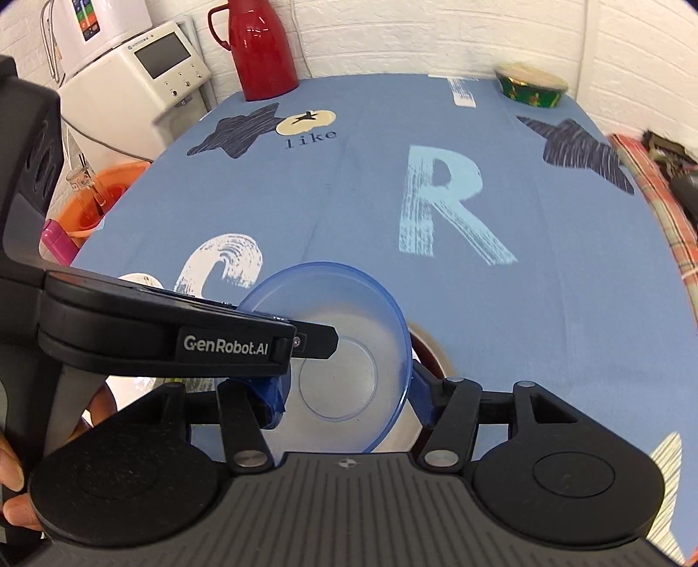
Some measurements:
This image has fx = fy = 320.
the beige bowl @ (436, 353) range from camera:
0.190 m
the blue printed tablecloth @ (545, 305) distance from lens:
0.247 m
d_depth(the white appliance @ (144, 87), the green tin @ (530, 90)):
0.075 m
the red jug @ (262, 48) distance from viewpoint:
0.563 m
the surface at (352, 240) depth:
0.324 m
